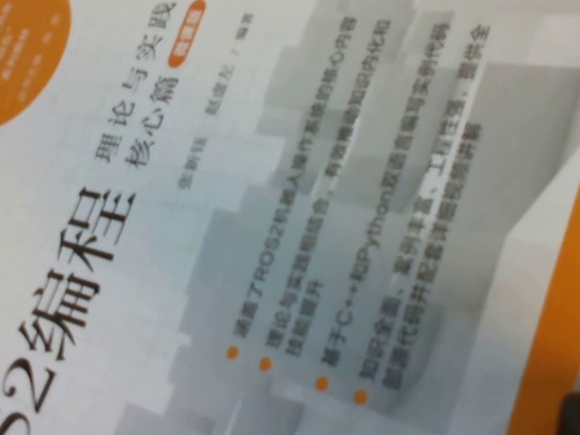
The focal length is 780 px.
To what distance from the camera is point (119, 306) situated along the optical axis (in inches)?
7.48

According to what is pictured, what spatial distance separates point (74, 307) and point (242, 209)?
5.2cm

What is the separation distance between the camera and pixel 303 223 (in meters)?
0.172

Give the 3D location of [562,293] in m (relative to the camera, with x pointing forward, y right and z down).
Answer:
(0.141, 0.049, 0.014)

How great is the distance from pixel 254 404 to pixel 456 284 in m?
0.049

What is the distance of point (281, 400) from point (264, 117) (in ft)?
0.224

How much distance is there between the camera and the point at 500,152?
0.156 m

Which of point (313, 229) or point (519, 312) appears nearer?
point (519, 312)

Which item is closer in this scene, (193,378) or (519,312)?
(519,312)

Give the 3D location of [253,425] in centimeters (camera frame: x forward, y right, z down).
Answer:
(16.1, -0.8, 4.3)

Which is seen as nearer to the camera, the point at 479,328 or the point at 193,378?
the point at 479,328

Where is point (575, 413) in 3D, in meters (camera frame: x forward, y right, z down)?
(0.108, 0.039, 0.027)

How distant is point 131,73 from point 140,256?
0.184ft

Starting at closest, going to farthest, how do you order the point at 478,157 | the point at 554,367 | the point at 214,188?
the point at 554,367 < the point at 478,157 < the point at 214,188

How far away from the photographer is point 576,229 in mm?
144

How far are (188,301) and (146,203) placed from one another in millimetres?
31

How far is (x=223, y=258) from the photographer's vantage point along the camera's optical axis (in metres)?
0.180

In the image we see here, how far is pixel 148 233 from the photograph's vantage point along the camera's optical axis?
19.4 centimetres

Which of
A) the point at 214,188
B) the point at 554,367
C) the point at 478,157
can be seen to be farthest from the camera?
the point at 214,188

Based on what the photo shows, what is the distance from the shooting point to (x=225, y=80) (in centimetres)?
19.9

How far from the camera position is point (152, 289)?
0.613 feet

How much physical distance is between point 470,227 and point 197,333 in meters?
0.065

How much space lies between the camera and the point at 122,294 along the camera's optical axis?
191 mm
